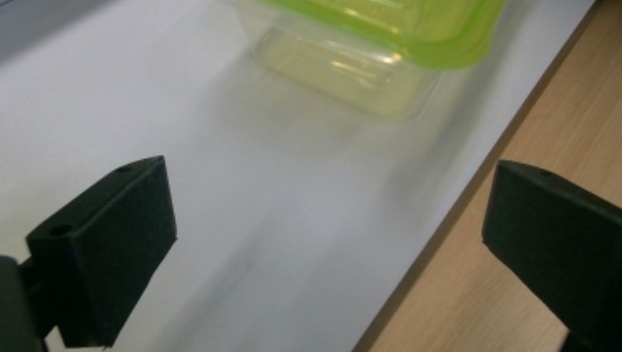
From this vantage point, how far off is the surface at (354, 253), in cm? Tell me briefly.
13.5 centimetres or so.
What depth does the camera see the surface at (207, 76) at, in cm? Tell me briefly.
About 17.6 centimetres from the camera.
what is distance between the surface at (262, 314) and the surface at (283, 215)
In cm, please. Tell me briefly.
Best guess: 3.8 centimetres.
